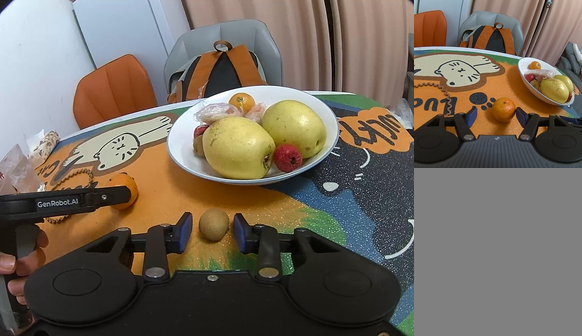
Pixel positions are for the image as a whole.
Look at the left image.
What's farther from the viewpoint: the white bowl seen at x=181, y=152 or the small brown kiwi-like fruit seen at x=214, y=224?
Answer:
the white bowl
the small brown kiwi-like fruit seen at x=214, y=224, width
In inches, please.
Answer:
roughly 1.0 inches
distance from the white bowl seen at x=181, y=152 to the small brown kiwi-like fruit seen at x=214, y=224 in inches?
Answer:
roughly 3.7 inches
